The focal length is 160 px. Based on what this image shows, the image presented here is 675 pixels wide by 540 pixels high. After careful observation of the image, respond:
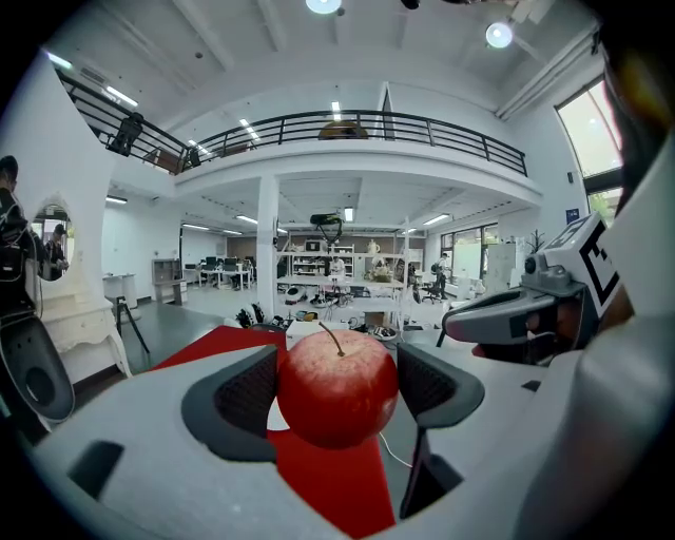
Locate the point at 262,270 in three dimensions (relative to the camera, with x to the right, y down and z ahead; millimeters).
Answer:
(-1139, 37, 2264)

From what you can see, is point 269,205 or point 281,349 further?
point 269,205

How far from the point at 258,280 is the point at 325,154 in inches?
83.95

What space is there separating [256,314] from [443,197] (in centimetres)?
434.7

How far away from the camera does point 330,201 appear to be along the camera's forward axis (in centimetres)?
411.3

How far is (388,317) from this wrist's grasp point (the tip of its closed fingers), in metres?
2.783

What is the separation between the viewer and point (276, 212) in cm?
236.5

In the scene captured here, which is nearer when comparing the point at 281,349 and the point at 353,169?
the point at 281,349

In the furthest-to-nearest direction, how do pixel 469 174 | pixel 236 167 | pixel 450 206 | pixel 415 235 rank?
pixel 415 235
pixel 450 206
pixel 236 167
pixel 469 174

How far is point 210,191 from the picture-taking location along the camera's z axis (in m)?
2.492

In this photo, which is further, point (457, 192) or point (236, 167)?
point (457, 192)

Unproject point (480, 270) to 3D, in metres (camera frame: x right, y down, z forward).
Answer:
(4.653, 0.081, 4.175)

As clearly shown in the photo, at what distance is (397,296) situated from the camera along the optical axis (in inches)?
110.23

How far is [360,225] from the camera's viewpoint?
2.230 metres

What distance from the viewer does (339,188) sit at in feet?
10.741

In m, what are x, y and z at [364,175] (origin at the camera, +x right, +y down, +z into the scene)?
(0.403, -1.401, 2.193)

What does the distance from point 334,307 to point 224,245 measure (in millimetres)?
6045

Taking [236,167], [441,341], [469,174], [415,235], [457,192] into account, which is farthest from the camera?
[415,235]

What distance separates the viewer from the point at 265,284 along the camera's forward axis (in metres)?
2.277

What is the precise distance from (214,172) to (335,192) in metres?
2.546

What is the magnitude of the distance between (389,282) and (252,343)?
200.4cm

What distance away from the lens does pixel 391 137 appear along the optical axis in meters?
2.117

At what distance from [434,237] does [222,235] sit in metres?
8.563

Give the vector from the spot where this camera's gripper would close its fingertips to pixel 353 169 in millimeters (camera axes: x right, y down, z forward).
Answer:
(221, -1462, 1938)

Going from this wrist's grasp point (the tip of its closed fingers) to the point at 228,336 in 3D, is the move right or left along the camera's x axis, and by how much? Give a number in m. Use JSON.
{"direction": "left", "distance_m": 0.515}

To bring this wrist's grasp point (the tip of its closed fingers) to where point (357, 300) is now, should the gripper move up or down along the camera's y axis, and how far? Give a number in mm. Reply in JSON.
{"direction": "down", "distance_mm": 501}

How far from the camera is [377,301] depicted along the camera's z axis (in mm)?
2683
